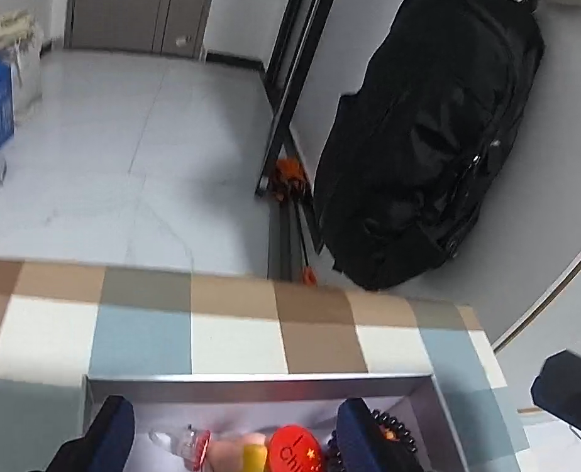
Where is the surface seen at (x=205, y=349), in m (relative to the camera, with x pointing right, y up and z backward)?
(-0.054, -0.072, -0.236)

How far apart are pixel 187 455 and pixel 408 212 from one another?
1.292 ft

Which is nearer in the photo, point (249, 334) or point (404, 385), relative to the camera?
point (404, 385)

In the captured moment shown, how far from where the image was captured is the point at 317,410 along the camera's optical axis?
0.635 feet

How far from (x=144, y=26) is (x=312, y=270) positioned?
193.4cm

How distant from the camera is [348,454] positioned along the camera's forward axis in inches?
3.59

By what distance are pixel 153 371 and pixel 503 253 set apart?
442 millimetres

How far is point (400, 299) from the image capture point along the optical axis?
33.7 centimetres

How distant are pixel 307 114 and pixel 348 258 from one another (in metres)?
0.889

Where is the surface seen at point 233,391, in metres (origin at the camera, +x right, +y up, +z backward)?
(-0.025, -0.070, -0.164)

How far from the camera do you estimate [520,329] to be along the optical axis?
1.429 ft

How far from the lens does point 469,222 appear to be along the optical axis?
0.467 meters

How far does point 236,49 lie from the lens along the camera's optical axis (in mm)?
2214

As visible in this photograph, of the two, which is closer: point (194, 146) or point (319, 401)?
point (319, 401)

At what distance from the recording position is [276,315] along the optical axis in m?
0.278

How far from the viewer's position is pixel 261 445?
6.67 inches

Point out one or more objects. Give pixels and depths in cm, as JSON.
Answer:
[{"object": "checked tablecloth", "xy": [140, 325], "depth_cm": 23.2}, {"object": "black bag", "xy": [429, 133], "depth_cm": 41.5}, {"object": "red badge", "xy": [297, 466], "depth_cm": 16.6}]

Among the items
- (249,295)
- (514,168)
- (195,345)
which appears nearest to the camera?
(195,345)
